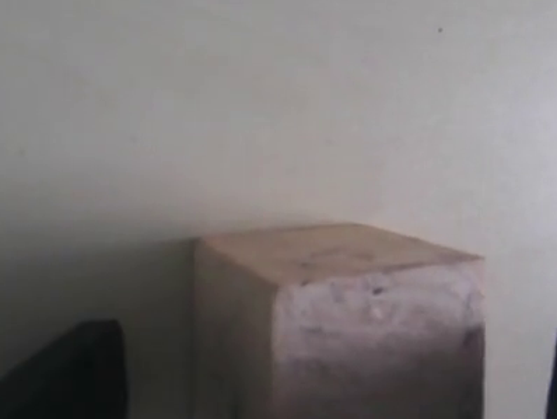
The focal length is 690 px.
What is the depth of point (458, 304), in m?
0.12
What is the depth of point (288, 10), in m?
0.14
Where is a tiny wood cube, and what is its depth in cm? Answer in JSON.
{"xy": [339, 334], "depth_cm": 10.5}
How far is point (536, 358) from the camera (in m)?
0.18
